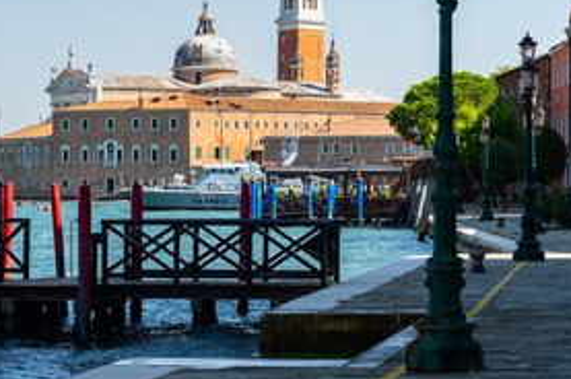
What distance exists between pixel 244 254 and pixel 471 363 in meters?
19.1

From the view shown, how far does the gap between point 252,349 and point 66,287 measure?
4.38m

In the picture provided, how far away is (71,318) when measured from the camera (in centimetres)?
3772

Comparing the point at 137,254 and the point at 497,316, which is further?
the point at 137,254

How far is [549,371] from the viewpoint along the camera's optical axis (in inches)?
558

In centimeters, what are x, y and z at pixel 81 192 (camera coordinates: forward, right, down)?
(3510, -406, 6)

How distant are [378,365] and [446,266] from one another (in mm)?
1035

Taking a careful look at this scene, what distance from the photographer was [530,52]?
37.7 metres

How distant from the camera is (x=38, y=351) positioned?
30.8m

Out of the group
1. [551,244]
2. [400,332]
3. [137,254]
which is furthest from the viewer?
[551,244]

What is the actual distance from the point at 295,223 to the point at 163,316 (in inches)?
245

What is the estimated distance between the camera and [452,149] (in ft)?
49.8

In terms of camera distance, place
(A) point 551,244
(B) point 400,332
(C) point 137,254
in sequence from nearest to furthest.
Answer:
1. (B) point 400,332
2. (C) point 137,254
3. (A) point 551,244

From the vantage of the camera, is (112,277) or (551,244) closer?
(112,277)

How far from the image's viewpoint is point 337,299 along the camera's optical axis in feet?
74.6

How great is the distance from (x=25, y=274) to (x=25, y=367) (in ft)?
24.9

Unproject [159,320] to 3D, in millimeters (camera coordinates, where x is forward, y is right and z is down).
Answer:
(37196, -2647, 2752)

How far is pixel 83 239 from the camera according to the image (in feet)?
106

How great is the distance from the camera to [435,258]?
14804mm

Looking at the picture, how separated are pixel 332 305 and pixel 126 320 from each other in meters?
16.3

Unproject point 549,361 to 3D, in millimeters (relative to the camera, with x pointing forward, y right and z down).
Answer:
(15000, 2244, 1462)

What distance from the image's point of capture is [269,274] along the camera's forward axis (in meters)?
32.5
